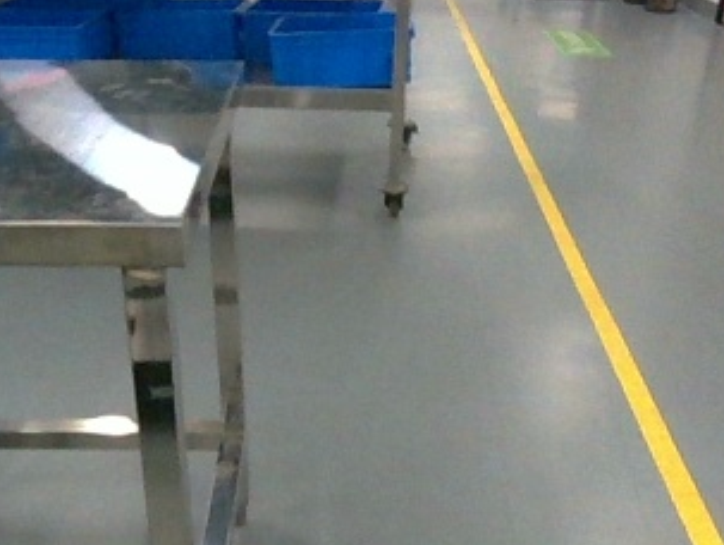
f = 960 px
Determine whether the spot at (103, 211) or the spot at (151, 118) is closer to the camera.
The spot at (103, 211)
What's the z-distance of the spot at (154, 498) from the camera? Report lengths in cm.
89.9 centimetres
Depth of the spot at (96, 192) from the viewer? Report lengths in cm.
86.2 centimetres
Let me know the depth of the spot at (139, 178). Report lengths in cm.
90.0 centimetres
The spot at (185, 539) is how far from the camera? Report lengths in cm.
93.2 centimetres
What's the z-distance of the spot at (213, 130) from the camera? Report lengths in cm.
103.6 centimetres
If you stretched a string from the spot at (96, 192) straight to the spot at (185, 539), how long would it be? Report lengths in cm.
35.0 centimetres
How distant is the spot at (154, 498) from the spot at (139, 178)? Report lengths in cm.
30.4 centimetres
